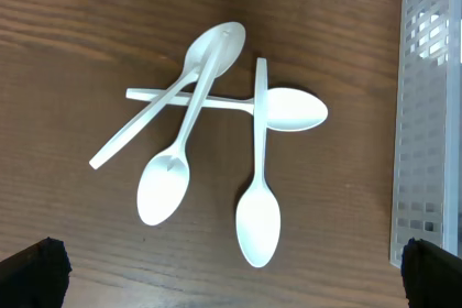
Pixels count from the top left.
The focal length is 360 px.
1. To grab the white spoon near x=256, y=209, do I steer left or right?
right
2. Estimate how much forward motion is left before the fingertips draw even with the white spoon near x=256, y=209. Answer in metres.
about 0.158 m
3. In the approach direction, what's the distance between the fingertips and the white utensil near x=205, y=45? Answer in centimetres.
about 23.2 cm
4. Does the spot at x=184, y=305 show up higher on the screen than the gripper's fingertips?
no
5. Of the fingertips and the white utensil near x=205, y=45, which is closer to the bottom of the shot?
the fingertips
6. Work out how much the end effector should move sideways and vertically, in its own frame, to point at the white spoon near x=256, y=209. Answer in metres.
0.021 m to the right; 0.108 m down
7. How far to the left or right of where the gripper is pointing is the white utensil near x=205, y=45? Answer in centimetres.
2.1 cm to the left
